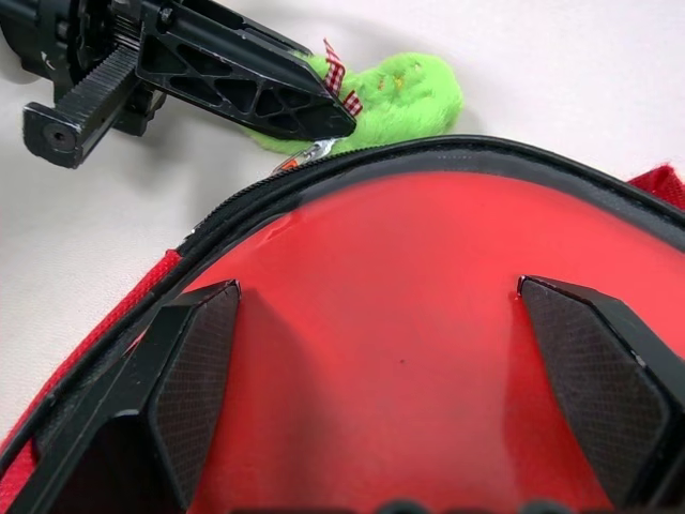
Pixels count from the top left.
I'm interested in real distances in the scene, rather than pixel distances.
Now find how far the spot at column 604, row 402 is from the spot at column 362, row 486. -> As the crow flies, the spot at column 362, row 486 to the spot at column 604, row 402 is 4.8 cm.
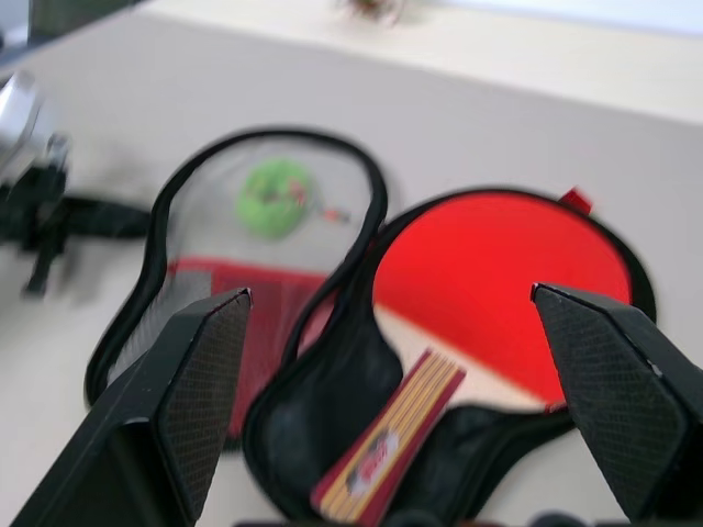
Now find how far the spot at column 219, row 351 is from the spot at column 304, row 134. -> As the crow flies, the spot at column 304, row 134 to the spot at column 219, row 351 is 35.7 cm.
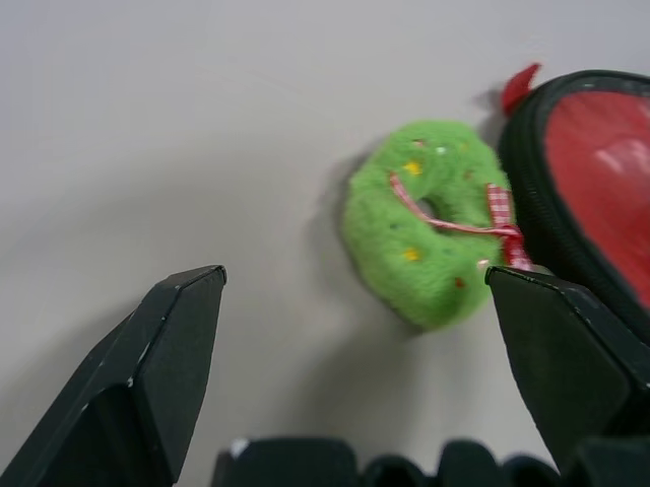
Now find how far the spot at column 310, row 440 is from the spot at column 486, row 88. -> As the crow flies, the spot at column 486, row 88 to the spot at column 310, row 440 is 19.6 cm.
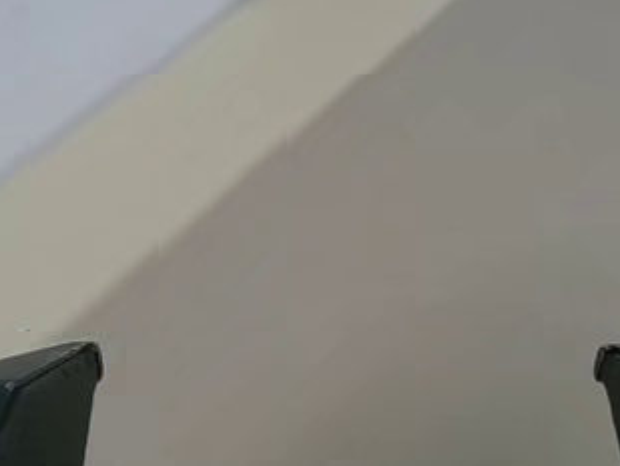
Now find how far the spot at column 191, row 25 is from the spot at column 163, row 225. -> As the crow flies, the spot at column 163, row 225 to the spot at column 191, row 25 is 23.1 cm.
